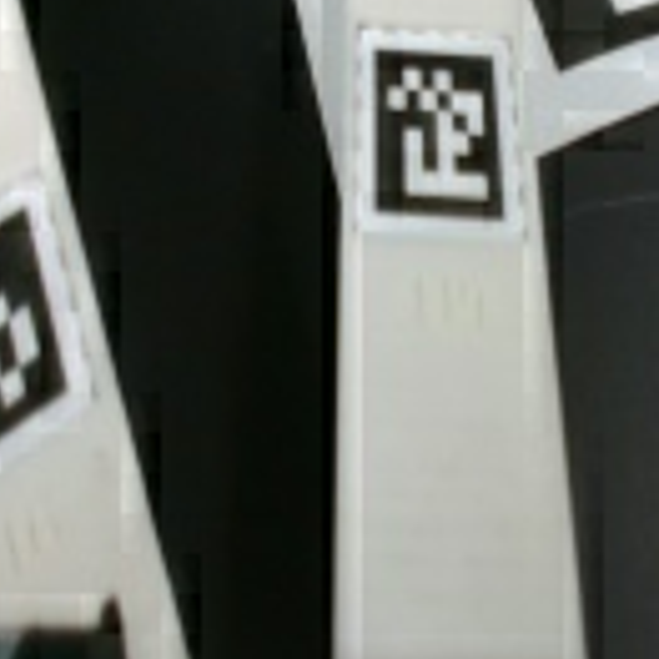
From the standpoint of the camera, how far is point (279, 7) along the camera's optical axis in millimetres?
175

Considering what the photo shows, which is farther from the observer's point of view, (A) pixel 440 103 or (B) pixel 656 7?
(B) pixel 656 7

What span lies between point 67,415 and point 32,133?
29 millimetres

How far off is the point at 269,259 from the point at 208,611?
4.0cm

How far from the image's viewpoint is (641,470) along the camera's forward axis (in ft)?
0.444

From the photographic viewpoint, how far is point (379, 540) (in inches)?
3.87

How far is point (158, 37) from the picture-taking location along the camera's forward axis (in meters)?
0.172

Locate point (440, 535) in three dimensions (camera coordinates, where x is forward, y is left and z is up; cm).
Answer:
(9.8, -1.4, -1.4)

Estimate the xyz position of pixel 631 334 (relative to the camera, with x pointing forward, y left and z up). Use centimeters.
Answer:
(14.5, -5.7, -0.1)

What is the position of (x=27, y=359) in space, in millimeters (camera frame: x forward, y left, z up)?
(110, 39, -2)

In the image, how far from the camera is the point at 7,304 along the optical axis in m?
0.113

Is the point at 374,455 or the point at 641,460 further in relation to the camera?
the point at 641,460

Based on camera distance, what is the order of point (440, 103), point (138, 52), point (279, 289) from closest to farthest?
point (440, 103) < point (279, 289) < point (138, 52)

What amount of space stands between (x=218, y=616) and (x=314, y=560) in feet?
0.051

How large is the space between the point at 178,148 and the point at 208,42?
0.71 inches

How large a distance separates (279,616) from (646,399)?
69mm

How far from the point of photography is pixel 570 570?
0.096 metres

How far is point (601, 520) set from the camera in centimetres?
13.2

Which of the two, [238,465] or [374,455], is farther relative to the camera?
[238,465]

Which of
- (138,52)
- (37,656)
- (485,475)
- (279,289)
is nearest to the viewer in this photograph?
(37,656)

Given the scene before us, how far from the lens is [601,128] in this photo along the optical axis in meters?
0.162

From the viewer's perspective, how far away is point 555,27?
0.172 meters
